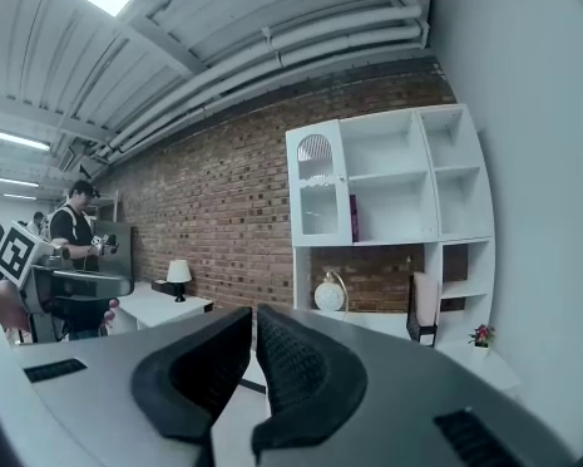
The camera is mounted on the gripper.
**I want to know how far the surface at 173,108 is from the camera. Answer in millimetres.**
1403 mm.

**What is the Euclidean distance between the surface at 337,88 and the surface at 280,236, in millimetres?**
1215 mm.

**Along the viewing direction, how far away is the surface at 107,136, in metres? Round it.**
1.77 m.

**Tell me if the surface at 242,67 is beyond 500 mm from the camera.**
Yes.

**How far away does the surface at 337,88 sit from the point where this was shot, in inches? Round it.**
48 in.

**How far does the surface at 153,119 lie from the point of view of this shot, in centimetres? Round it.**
151 cm.

